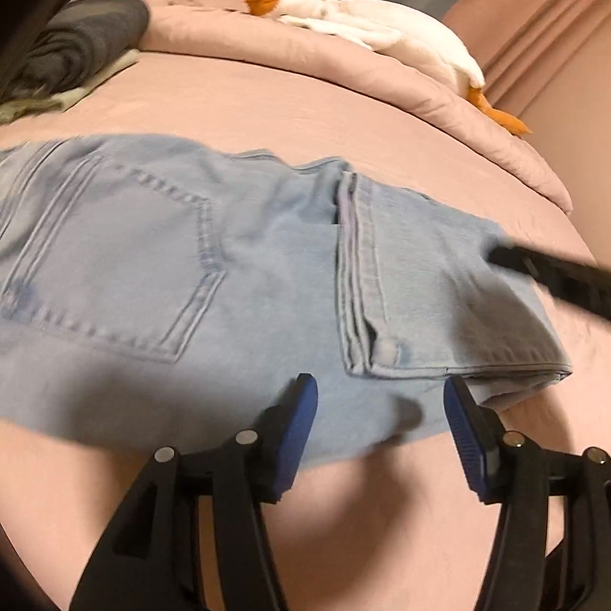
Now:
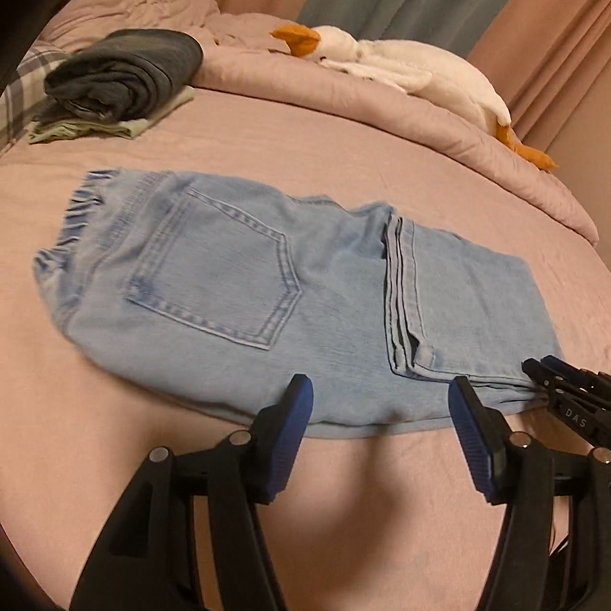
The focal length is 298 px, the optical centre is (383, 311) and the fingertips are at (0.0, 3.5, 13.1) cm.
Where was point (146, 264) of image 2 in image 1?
[27, 259]
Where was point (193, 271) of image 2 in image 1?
[84, 261]
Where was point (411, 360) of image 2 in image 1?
[369, 357]
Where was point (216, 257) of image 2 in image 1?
[116, 237]
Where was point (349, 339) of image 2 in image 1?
[288, 335]
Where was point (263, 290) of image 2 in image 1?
[174, 276]
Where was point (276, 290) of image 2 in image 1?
[192, 274]
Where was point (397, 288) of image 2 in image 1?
[351, 261]
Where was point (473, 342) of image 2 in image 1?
[449, 325]
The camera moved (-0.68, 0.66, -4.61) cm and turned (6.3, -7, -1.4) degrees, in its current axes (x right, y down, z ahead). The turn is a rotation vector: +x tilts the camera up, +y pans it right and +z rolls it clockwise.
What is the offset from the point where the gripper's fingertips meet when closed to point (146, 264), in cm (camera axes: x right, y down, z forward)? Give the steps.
In image 1: (27, 259)
Lens distortion: too large to triangulate
Depth ≈ 10.3 cm
Right of the camera ≈ -10.9 cm
Down from the camera ≈ -2.2 cm
Offset = (right, down, depth) - fingertips = (-10.9, -2.2, 10.3) - (0.0, 3.5, 13.1) = (-10.9, -5.7, -2.8) cm
Would the fingertips close on that exact spot? no
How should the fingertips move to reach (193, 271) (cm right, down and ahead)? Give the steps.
In image 1: (84, 261)
Lens distortion: too large to triangulate
Depth ≈ 12.7 cm
Right of the camera ≈ -9.6 cm
Down from the camera ≈ -2.0 cm
Offset = (right, down, depth) - fingertips = (-9.6, -2.0, 12.7) - (0.0, 3.5, 13.1) = (-9.6, -5.5, -0.4) cm
Would the fingertips close on that exact spot? no
